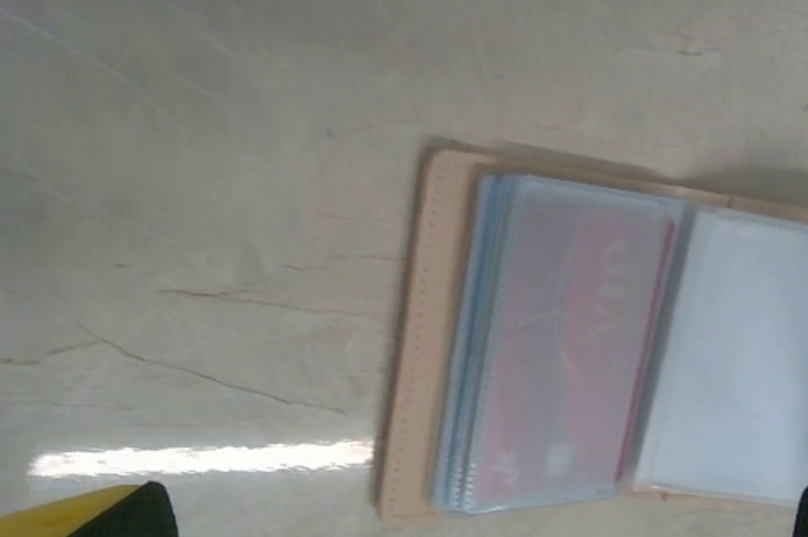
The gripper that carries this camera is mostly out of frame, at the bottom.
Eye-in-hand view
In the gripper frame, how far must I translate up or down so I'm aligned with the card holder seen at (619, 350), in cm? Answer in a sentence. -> The up/down move of the end effector in its own frame that lines it up with the card holder seen at (619, 350) is 3.1 centimetres down.
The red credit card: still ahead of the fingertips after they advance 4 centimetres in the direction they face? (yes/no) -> yes
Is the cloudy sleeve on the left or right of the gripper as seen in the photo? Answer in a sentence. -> To bring the tool in line with the cloudy sleeve, nudge it right.
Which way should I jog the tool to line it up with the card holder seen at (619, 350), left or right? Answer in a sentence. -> For alignment with the card holder, the direction of travel is right.
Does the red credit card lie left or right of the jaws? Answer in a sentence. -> The lateral correction needed for the red credit card is to the right.
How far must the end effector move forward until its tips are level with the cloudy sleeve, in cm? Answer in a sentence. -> The approach-axis offset between the TCP and the cloudy sleeve is 11.2 centimetres.
